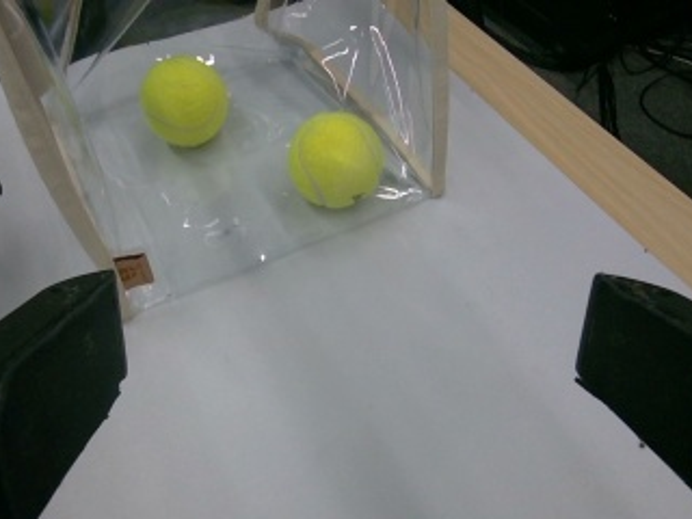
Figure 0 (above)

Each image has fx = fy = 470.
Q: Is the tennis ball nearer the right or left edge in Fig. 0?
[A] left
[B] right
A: A
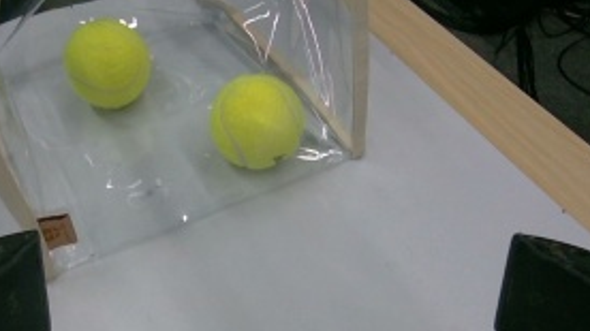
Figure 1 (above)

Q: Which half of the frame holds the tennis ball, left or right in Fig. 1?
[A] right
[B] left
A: B
